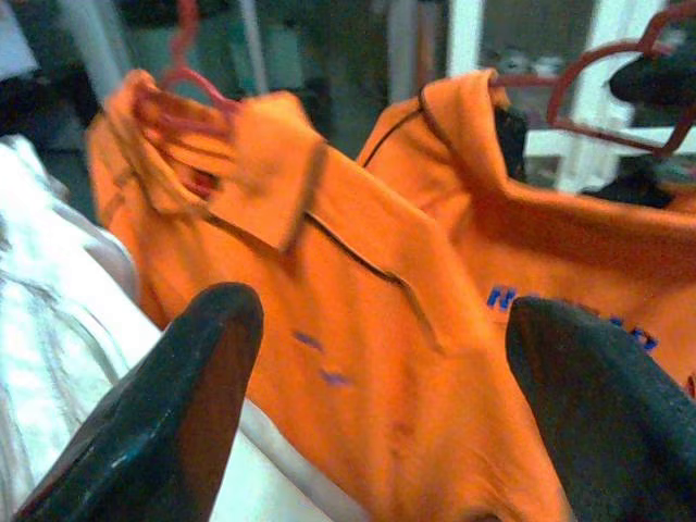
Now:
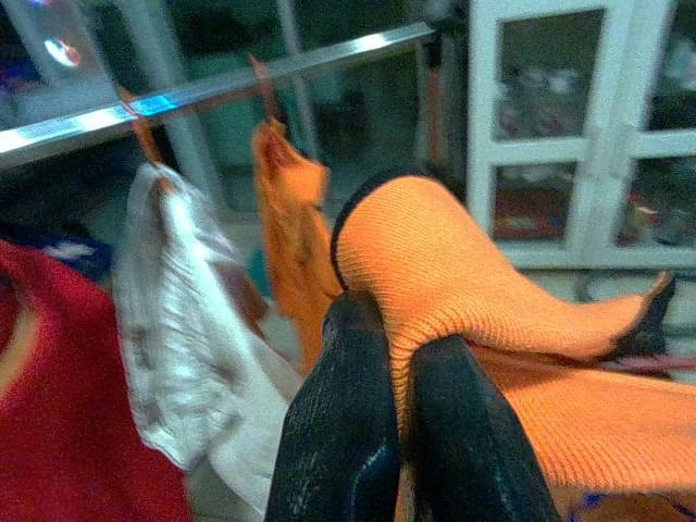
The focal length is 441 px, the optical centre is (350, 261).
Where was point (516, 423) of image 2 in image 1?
on the gripper
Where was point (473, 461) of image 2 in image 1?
on the gripper
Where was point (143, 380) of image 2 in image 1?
out of view
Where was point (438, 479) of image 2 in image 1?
on the gripper
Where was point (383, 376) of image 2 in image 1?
on the gripper
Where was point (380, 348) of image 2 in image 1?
on the gripper
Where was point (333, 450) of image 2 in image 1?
on the gripper
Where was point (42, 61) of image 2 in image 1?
out of view
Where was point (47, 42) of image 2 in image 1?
out of view
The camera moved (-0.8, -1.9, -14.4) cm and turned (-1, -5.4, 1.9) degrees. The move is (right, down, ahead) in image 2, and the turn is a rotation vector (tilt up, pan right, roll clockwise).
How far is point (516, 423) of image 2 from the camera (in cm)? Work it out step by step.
In image 1: it moves with the camera, so can't triangulate
Depth ≈ 6.3 cm
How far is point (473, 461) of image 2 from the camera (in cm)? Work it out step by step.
In image 1: it moves with the camera, so can't triangulate
Depth ≈ 5.8 cm
